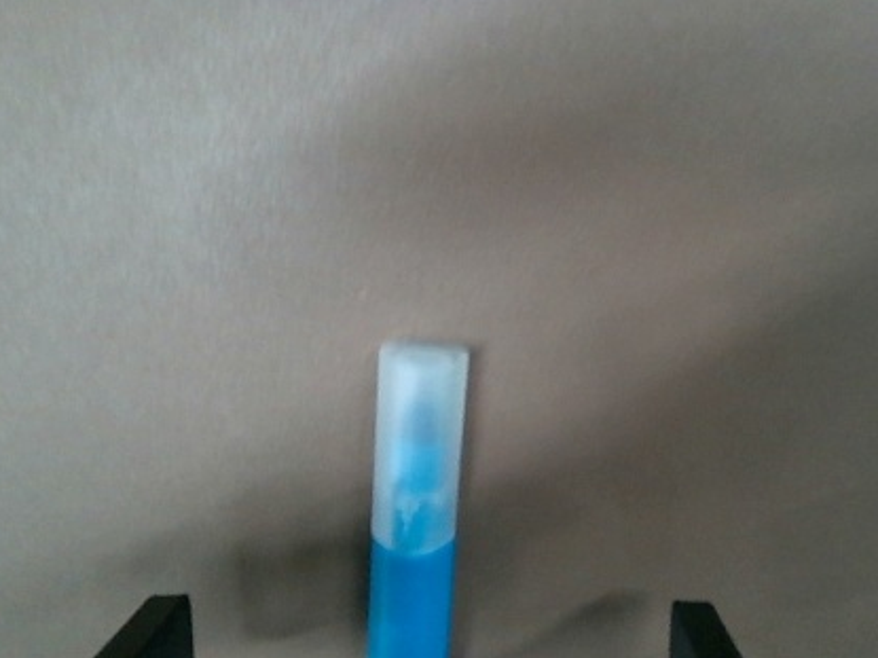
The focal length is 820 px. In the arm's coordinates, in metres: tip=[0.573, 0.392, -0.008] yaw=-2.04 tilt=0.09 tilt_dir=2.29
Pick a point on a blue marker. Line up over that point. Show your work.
Blue marker: at (415, 597)
Where the gripper would land: (440, 620)
Offset right in the picture ≈ -0.004 m
Offset up in the picture ≈ 0.012 m
Picture right, in the arm's axes = (cos(yaw), sin(yaw)) = (cos(-2.04), sin(-2.04)) = (-0.452, -0.892)
Picture up, in the arm's axes = (-sin(yaw), cos(yaw)) = (0.892, -0.452)
Move = offset right × picture right + offset up × picture up = -0.004 × (-0.452, -0.892) + 0.012 × (0.892, -0.452) = (0.013, -0.002) m
New position = tip + move = (0.573, 0.392) + (0.013, -0.002) = (0.586, 0.390) m
Length of the move = √(0.013² + (-0.002)²) = 0.013 m
Lined up to begin with (within 0.02 m)? 0.013 < 0.02, so yes
